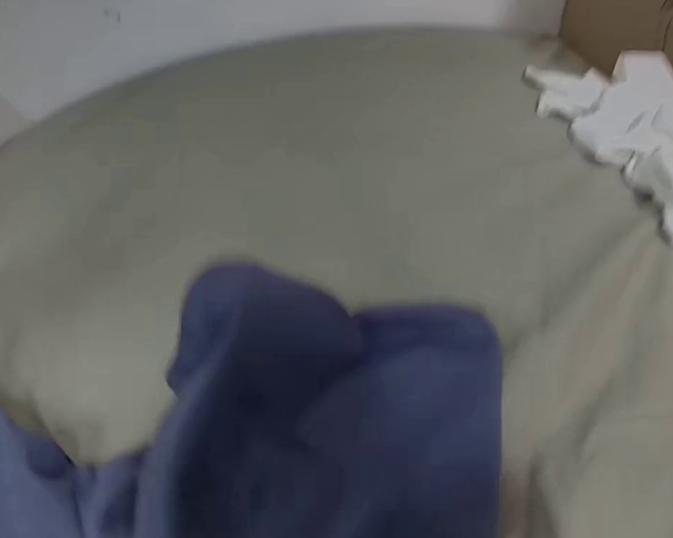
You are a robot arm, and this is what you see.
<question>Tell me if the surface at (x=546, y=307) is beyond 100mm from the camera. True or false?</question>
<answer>True</answer>
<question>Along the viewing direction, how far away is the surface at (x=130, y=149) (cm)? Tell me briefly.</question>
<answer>The surface at (x=130, y=149) appears at a camera distance of 42.8cm.</answer>
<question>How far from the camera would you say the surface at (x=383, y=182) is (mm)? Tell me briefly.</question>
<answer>The depth of the surface at (x=383, y=182) is 274mm.</answer>
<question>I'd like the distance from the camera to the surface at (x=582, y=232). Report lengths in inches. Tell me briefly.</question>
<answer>From the viewpoint of this photo, the surface at (x=582, y=232) is 8.4in away.</answer>
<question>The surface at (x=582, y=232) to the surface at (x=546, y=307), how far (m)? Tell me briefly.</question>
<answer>Measured point to point, the surface at (x=582, y=232) and the surface at (x=546, y=307) are 0.072m apart.</answer>
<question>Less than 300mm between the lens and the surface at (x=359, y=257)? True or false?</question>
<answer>True</answer>
